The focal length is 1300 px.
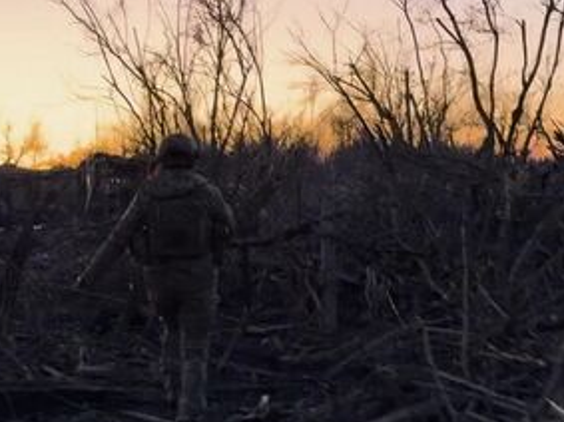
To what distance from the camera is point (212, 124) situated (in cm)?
1959

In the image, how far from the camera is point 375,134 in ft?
56.4

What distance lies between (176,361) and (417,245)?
3.90 meters

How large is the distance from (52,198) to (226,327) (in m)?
10.4

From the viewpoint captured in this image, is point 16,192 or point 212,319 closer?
point 212,319

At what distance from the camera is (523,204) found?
493 inches

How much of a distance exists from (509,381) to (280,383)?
3567mm

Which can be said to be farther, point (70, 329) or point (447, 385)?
point (70, 329)

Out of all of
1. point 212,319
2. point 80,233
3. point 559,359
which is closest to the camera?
point 559,359

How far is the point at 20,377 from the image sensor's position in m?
10.0

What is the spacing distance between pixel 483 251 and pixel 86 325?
464cm

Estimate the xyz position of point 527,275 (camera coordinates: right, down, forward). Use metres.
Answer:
(1.82, 0.48, 9.82)

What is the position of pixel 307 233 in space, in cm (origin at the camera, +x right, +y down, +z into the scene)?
(28, 25, 1415)

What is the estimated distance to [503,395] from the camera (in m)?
6.72

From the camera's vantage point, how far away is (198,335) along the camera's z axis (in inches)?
338

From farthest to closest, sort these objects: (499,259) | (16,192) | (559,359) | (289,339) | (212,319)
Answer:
1. (16,192)
2. (289,339)
3. (499,259)
4. (212,319)
5. (559,359)

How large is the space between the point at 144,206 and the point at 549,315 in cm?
271

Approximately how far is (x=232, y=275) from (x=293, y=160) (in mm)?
3124

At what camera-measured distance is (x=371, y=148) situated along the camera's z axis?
16.1 m

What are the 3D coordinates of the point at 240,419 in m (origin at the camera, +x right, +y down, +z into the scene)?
(-0.29, 1.42, 8.85)

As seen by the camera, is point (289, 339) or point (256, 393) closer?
point (256, 393)

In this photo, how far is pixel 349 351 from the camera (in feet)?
35.3

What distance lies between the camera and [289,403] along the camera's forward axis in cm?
949
